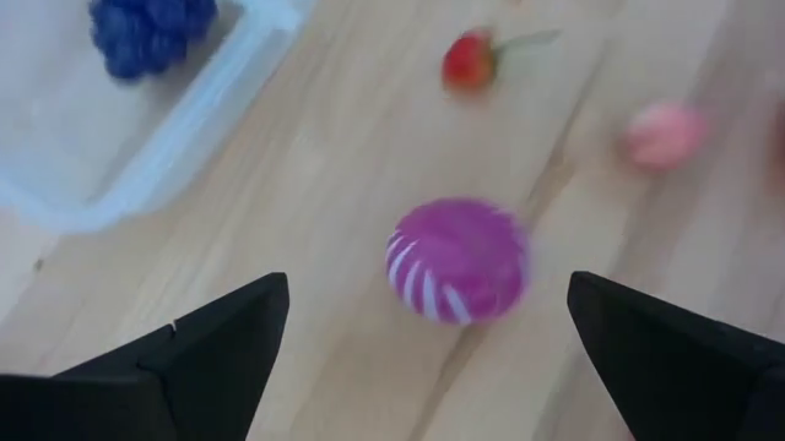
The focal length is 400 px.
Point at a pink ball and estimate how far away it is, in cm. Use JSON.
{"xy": [456, 245], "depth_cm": 14.1}
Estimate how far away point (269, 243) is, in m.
0.187
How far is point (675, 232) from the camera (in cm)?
18.3
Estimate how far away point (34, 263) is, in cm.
18.7
